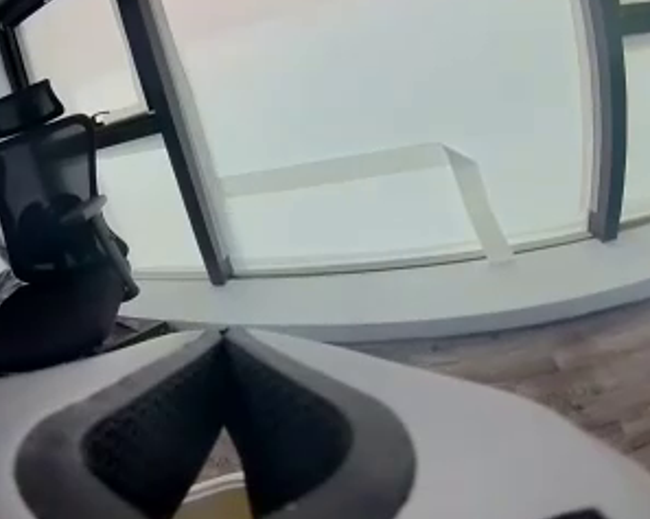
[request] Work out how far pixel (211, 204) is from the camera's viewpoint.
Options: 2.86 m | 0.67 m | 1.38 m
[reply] 1.38 m
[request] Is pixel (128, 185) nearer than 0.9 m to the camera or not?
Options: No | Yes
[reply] No
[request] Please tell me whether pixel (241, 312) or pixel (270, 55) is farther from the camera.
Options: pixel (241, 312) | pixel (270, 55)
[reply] pixel (241, 312)
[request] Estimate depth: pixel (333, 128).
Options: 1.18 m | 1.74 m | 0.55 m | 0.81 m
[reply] 1.18 m
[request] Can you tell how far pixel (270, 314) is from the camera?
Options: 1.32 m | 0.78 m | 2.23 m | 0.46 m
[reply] 1.32 m
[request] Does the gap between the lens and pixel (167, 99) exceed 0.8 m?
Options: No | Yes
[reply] Yes
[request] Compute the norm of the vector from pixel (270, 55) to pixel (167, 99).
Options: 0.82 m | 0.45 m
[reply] 0.45 m
